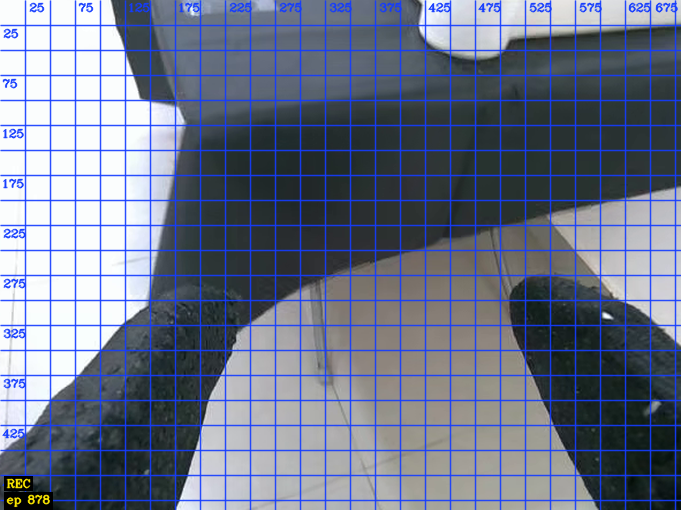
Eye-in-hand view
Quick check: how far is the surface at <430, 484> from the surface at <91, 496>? Taking depth into account, the surface at <430, 484> and the surface at <91, 496> are 0.948 meters apart.
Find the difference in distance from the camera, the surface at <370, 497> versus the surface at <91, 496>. The surface at <370, 497> sits deeper in the scene than the surface at <91, 496>, by 0.798 meters.
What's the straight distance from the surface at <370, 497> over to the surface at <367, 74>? The actual distance between the surface at <370, 497> and the surface at <367, 74> is close to 0.779 meters.
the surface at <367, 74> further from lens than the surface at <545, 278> Yes.
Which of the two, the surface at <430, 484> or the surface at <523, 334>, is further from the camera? Comparing how far the surface at <430, 484> and the surface at <523, 334> are from the camera, the farther is the surface at <430, 484>.
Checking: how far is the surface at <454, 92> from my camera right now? The distance between the lens and the surface at <454, 92> is 0.313 meters.
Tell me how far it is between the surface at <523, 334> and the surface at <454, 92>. The Euclidean distance from the surface at <523, 334> to the surface at <454, 92> measures 0.253 meters.
